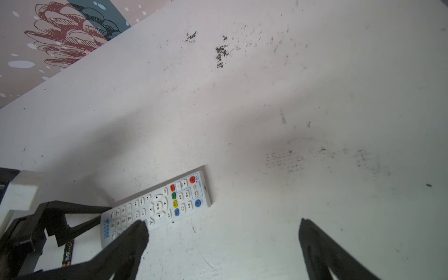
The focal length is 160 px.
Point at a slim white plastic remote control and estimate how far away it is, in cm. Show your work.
Location: (178, 199)
Edge pixels: (145, 194), (159, 226)
Apparent size = √((159 − 145)² + (226 − 194)²) = 35 px
Actual size ≈ 5.0 cm
Distance = focal length × actual size ÷ apparent size = 160 × 5.0 ÷ 35 = 22.9 cm
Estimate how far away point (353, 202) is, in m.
0.170
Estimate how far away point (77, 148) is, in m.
0.353
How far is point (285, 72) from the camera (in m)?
0.237
